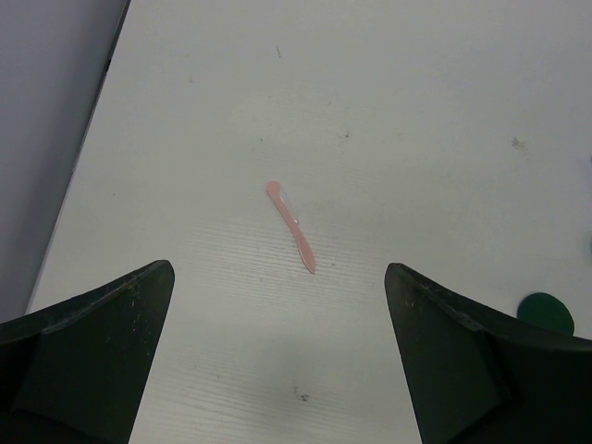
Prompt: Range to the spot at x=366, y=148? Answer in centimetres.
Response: It's about 39.7 centimetres away.

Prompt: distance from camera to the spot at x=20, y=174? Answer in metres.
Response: Maybe 0.375 metres.

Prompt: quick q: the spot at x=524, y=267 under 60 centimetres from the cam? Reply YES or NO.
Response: YES

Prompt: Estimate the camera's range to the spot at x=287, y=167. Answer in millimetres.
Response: It's 391 millimetres away.

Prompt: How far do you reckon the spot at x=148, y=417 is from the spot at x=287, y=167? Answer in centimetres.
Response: Just about 28.0 centimetres.

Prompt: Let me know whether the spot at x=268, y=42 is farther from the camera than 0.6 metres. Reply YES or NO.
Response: NO

